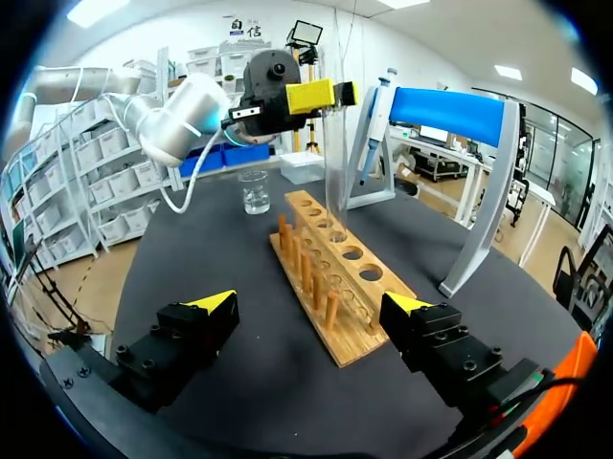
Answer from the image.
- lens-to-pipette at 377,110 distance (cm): 29.1
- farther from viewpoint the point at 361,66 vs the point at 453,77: point at 453,77
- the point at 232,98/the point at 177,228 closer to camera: point at 177,228
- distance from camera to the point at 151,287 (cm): 24.6
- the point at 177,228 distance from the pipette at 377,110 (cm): 48.4
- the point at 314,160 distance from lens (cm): 56.9
